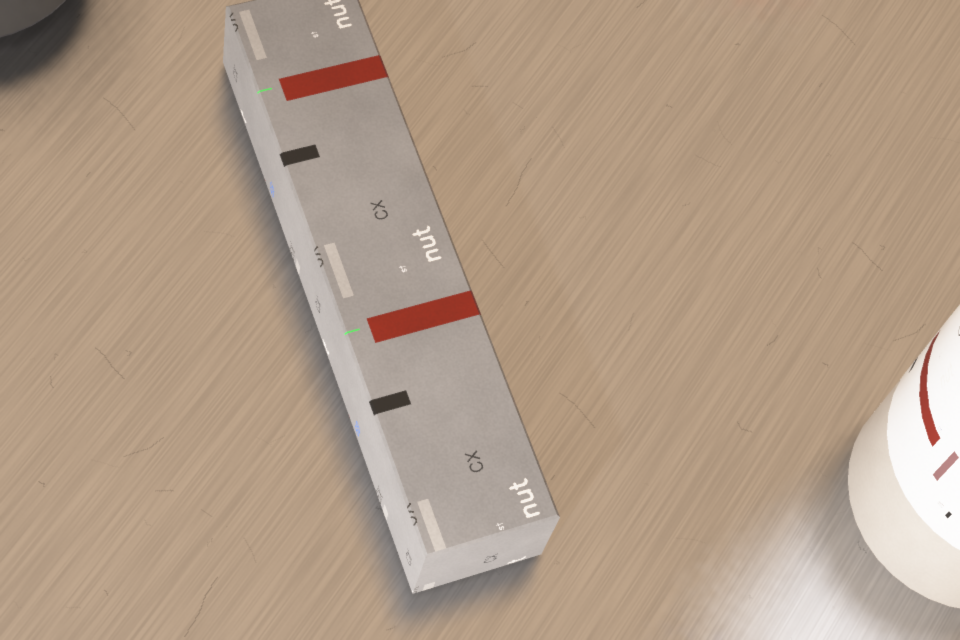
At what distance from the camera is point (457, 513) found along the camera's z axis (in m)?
0.605

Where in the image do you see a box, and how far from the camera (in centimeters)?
(387, 291), 63.2 centimeters

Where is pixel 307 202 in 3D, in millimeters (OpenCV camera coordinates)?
(-52, -35, 640)

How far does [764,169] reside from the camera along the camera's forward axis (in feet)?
2.323

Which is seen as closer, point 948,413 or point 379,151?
point 948,413

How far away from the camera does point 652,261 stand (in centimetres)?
68.8

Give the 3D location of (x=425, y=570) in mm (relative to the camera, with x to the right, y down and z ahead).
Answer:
(-16, 72, 611)

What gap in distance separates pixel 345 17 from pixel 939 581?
0.252m

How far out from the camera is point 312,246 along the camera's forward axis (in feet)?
2.085

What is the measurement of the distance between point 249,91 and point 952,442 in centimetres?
24.1

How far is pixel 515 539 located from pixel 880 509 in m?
0.113

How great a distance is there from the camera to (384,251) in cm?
63.7

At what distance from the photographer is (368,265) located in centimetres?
63.4

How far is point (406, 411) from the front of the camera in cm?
61.6

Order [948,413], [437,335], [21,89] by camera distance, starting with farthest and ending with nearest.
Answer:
[21,89] > [437,335] > [948,413]

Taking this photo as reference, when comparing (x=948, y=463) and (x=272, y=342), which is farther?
(x=272, y=342)

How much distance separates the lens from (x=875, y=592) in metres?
0.650

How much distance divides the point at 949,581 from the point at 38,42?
334 millimetres
